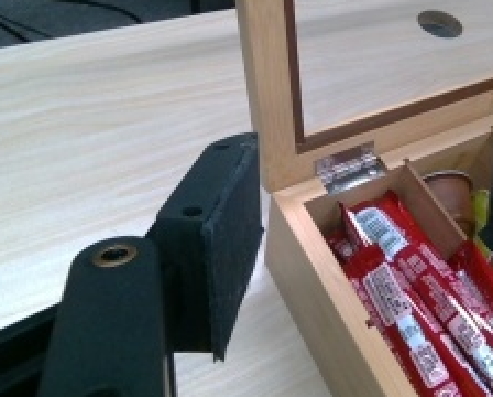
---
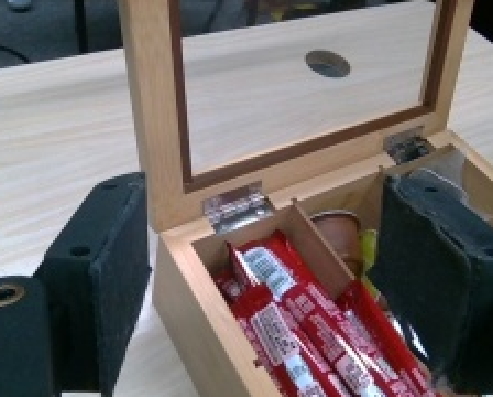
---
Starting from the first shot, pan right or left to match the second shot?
Right.
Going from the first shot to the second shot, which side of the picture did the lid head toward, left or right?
Left.
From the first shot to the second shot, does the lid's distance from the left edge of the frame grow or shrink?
Shrink.
